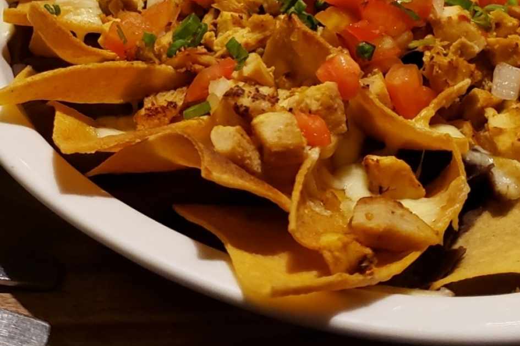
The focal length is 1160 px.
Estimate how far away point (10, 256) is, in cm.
40.0
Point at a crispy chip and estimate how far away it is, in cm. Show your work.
Pixel: (279, 254)
Opposite edges: (174, 207), (385, 281)
Size in pixels = sqrt((385 - 174)^2 + (281 - 207)^2) = 224 px
Actual size ≈ 7.2 cm
Depth = focal length * actual size / size in pixels = 1160 * 7.2 / 224 = 37.3 cm
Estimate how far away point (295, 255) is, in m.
0.38
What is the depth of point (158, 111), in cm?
42.9
